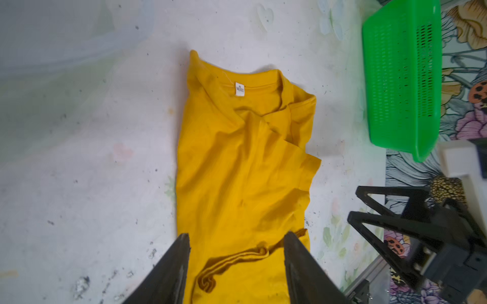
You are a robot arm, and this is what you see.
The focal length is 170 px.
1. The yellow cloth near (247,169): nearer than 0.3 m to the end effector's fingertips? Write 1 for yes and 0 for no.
1
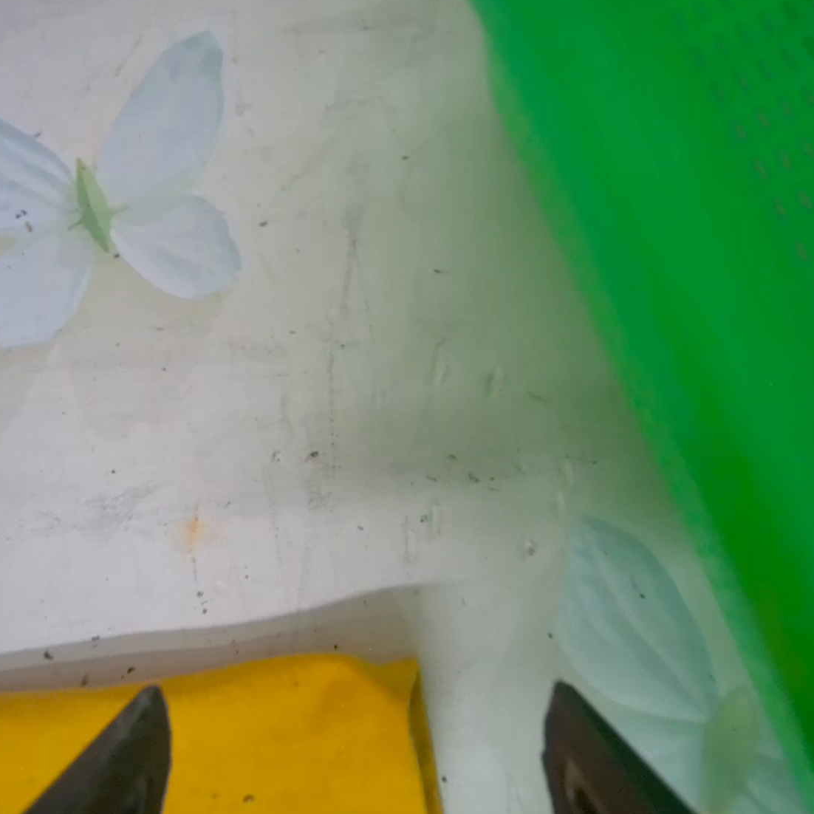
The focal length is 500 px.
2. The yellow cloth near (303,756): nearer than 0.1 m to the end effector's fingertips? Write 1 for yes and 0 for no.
1
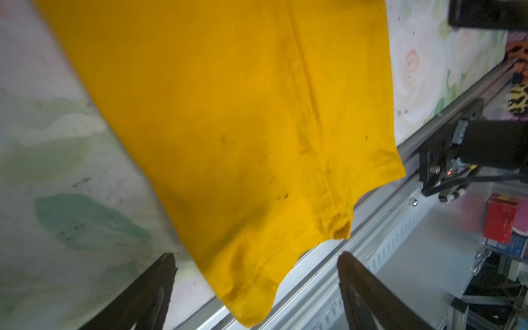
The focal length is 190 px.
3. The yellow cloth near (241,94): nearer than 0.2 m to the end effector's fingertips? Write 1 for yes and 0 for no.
1
